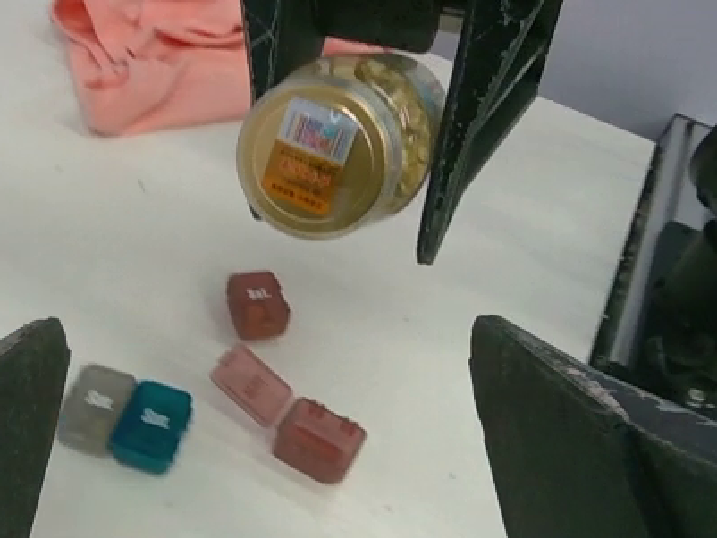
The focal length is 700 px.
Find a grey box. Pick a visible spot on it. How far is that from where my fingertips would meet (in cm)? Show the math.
Where the fingertips would meet: at (266, 332), depth ~ 14.9 cm
Grey box: at (101, 390), depth ~ 33.0 cm
Ahead = object depth - fingertip depth = 33.0 - 14.9 = 18.1 cm
Right of the fingertips ~ -8.1 cm
Down from the fingertips ~ 5.1 cm
Total distance = sqrt(ahead**2 + right**2 + down**2) = sqrt(18.1**2 + (-8.1)**2 + 5.1**2) = 20.5 cm
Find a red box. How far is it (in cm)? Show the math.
Pixel: (320, 440)
Edge pixels: (281, 422), (352, 460)
Apparent size = sqrt((352 - 281)**2 + (460 - 422)**2) = 81 px
Actual size ~ 3.7 cm
Depth = focal length * actual size / apparent size = 700 * 3.7 / 81 = 32.0 cm
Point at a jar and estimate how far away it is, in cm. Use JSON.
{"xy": [335, 143], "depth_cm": 16.5}
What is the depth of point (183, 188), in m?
0.49
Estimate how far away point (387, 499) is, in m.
0.34
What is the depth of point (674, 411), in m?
0.09
